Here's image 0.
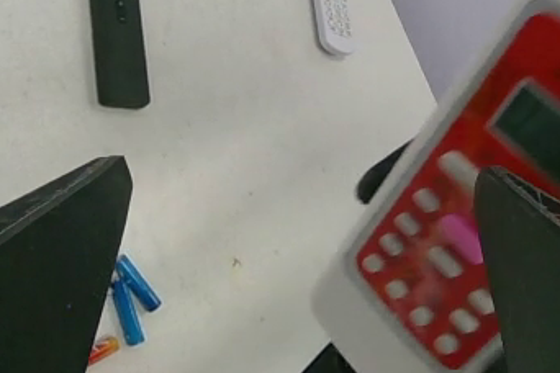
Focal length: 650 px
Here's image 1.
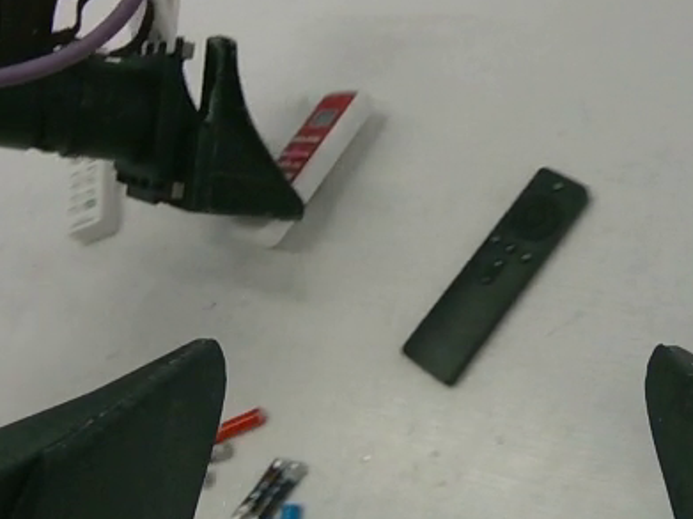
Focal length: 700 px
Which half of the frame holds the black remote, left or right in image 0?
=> Left.
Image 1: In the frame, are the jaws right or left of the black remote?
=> Left.
